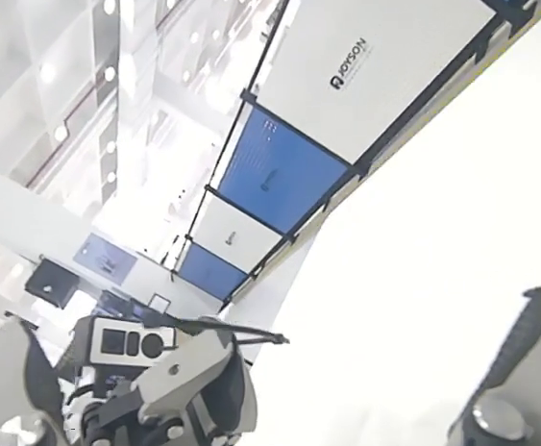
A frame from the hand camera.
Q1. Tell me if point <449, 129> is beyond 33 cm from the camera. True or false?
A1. true

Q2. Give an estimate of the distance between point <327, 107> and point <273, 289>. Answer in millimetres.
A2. Roughly 1452 mm in a straight line.

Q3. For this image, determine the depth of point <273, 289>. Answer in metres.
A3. Maybe 3.543 m.

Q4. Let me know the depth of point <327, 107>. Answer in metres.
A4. Close to 2.901 m.

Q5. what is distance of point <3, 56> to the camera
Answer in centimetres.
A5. I'd say 587.1 cm.

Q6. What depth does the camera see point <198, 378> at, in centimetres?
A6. It's 20.2 cm away.

